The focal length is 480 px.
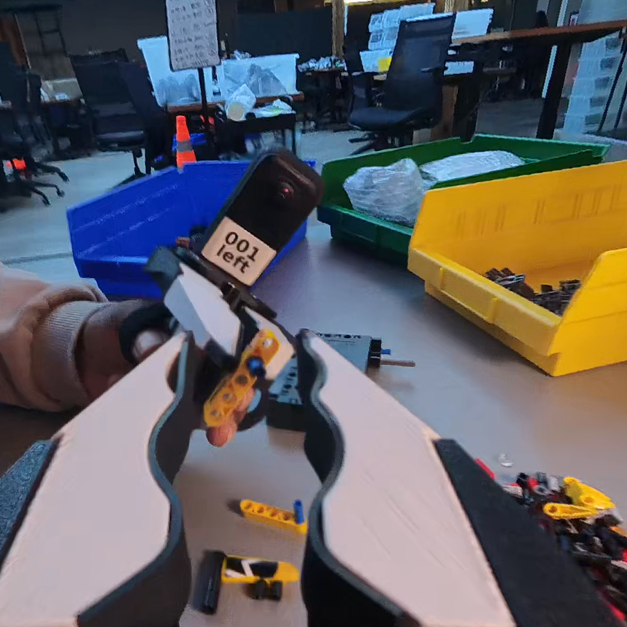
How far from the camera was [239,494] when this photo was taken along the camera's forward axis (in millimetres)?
281

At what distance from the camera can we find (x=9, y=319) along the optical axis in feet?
1.069

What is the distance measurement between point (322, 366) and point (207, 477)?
0.211m

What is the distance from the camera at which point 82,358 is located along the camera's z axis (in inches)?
12.15

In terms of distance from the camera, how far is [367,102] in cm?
421.9

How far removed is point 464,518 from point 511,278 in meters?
0.422

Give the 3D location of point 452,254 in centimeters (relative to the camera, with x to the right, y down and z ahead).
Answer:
(14.0, -5.5, 54.9)

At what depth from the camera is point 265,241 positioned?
0.312 meters

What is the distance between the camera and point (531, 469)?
30.4cm

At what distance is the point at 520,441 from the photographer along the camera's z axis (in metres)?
0.327

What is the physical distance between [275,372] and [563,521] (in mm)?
183

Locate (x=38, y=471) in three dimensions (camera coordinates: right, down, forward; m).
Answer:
(-0.049, 0.028, 0.077)

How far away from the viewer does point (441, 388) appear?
0.385m

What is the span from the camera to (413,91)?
379.3 cm

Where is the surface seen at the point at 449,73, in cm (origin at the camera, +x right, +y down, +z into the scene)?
(95.1, -170.8, 406.5)
